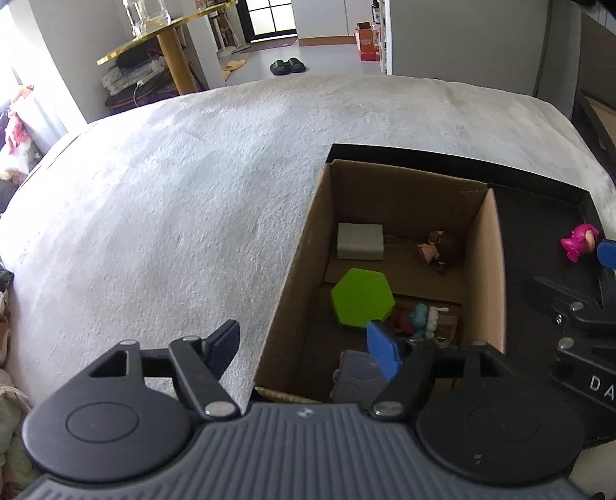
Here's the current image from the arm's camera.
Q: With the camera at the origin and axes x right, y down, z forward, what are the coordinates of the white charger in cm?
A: 5.2, -1.3, 26.0
